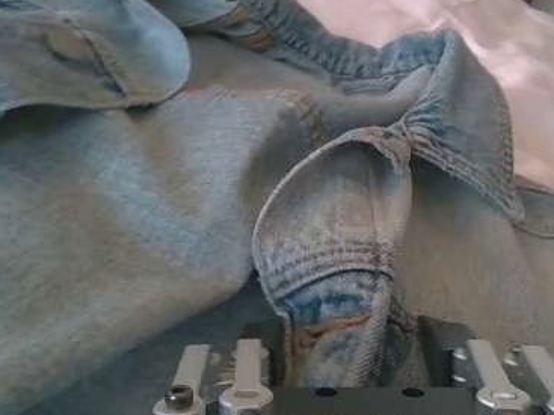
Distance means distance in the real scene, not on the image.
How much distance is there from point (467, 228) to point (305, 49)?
0.617 feet

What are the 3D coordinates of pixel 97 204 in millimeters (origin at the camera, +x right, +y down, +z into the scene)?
(-63, -1, 213)

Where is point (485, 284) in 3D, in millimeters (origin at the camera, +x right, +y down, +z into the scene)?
(98, 36, 271)

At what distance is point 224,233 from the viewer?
21.8 centimetres

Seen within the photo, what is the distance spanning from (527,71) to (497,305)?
453 mm

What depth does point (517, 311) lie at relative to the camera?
263 millimetres

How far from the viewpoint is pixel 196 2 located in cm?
35.8

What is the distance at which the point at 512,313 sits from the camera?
263 mm

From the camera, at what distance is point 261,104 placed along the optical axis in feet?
0.908

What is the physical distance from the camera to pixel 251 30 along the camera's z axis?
0.381m

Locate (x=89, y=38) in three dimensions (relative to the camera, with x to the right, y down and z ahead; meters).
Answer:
(-0.089, -0.081, 0.287)

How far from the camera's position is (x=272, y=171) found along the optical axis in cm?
25.4

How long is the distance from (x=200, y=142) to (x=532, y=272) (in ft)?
0.575

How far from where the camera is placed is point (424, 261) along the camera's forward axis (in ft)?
0.877

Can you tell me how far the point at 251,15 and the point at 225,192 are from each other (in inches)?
7.27

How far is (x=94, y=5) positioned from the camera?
31.9 centimetres

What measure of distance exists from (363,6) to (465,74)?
260 mm
